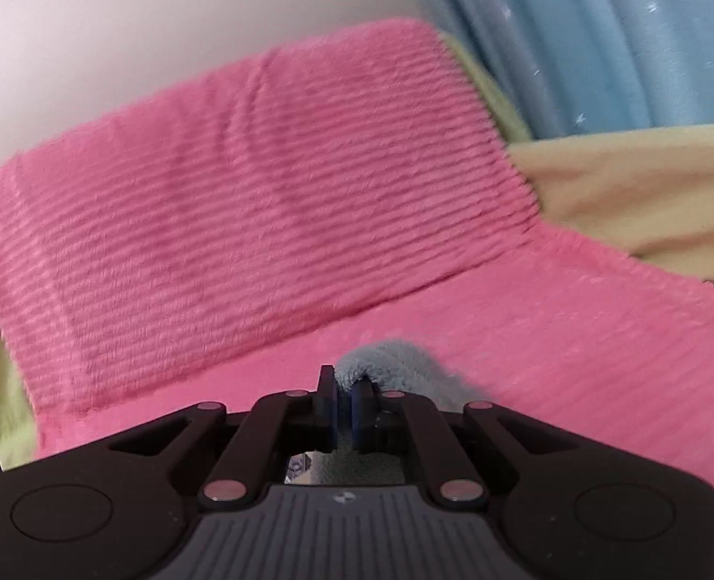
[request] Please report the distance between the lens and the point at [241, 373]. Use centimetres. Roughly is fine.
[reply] 46
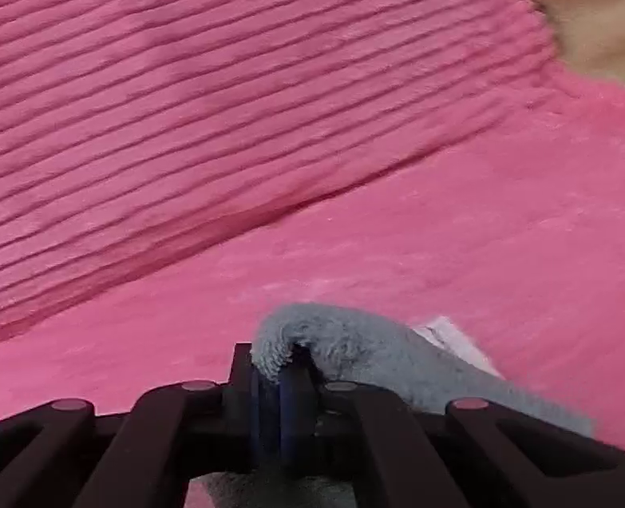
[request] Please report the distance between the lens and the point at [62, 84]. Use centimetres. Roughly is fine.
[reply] 46
